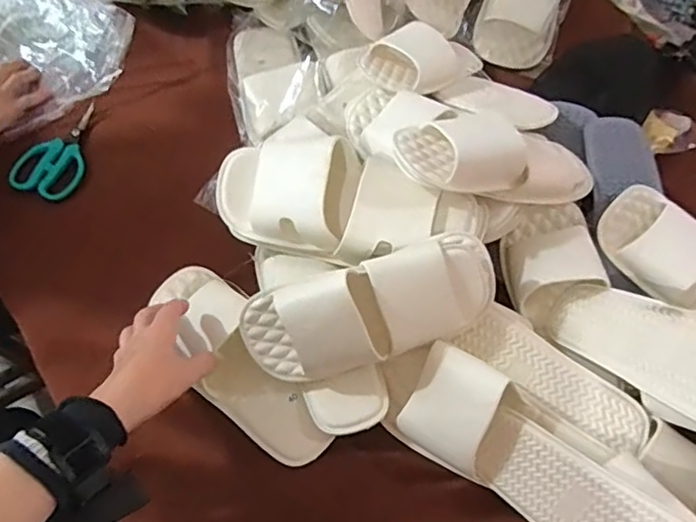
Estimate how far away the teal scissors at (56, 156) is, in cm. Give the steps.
Opposite edges: (6, 178), (94, 114)
Physical size across the view: about 13.5 cm
Apparent size = sqrt((94 - 6)^2 + (178 - 114)^2) = 109 px
Focal length: about 580 px
Distance from the camera = focal length * physical size / apparent size = 580 * 13.5 / 109 = 71.8 cm
